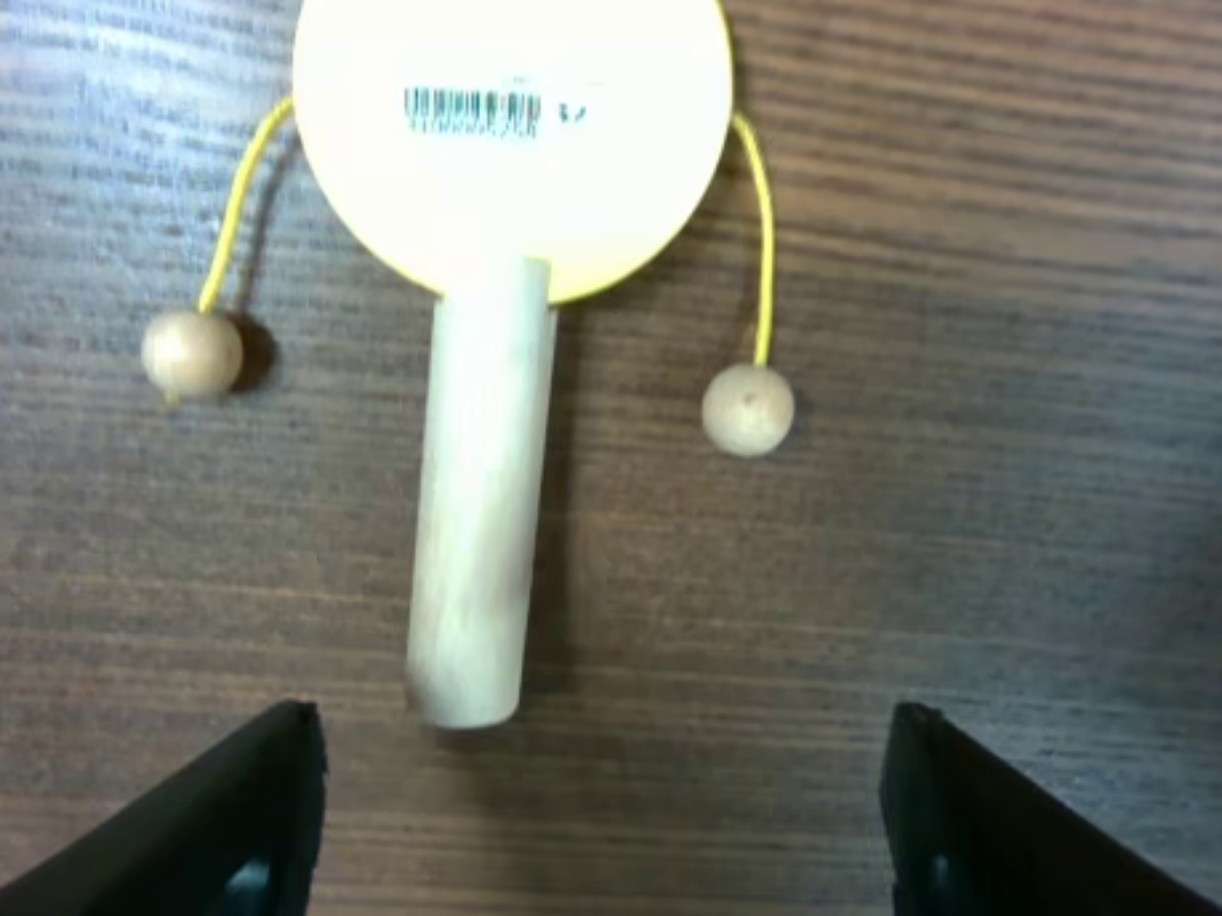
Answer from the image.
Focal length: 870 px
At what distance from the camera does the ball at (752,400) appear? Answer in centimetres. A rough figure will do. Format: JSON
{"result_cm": 11}
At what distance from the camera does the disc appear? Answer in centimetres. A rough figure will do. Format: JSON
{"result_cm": 10}
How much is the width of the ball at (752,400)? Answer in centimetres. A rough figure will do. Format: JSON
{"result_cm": 1}
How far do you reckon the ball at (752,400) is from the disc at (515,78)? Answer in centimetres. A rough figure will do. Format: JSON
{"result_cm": 5}
